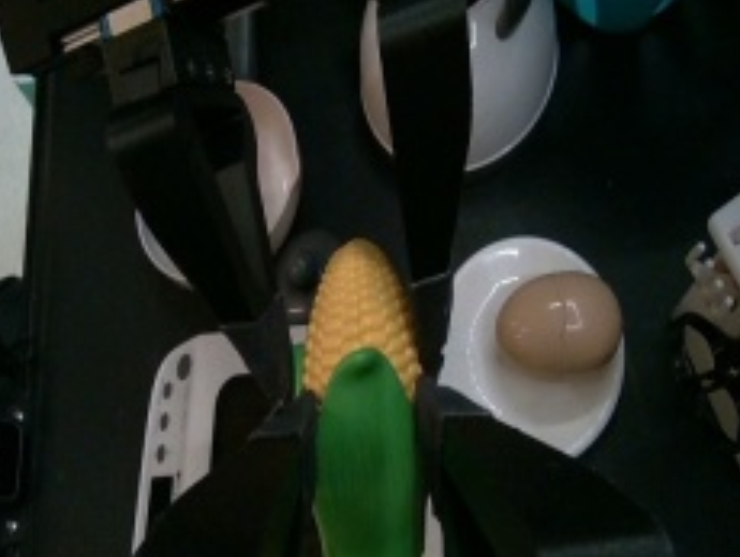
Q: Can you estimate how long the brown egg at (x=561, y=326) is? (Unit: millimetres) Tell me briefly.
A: It's 55 millimeters long.
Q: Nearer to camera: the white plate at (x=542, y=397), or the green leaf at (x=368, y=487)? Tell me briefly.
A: The green leaf sits closer.
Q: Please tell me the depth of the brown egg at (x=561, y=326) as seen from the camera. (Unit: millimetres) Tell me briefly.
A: It's about 233 millimeters away.
